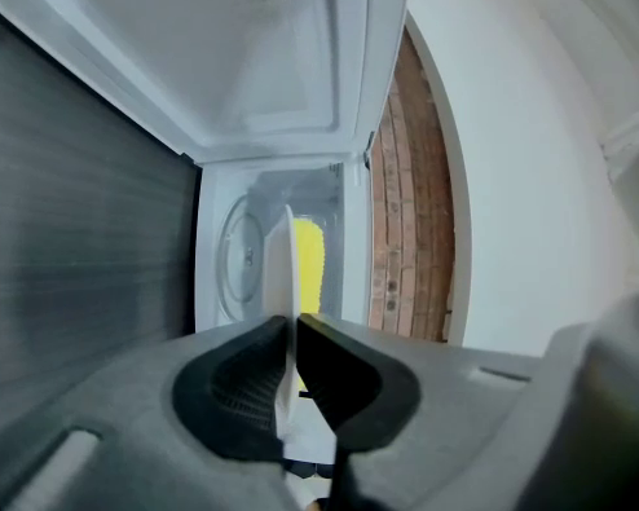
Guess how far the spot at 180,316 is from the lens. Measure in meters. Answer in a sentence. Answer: The estimated depth of the spot at 180,316 from the camera is 0.218 m.
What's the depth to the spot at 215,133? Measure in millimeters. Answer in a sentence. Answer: Measured from the camera, the spot at 215,133 is 165 mm away.
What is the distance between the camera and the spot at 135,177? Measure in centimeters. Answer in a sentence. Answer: The distance from the camera to the spot at 135,177 is 13.2 cm.
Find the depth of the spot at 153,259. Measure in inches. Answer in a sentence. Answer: The distance from the camera to the spot at 153,259 is 6.7 in.
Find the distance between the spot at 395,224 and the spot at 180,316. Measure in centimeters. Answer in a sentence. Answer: The distance from the spot at 395,224 to the spot at 180,316 is 70.1 cm.
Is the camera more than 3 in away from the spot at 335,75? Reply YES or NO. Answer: YES
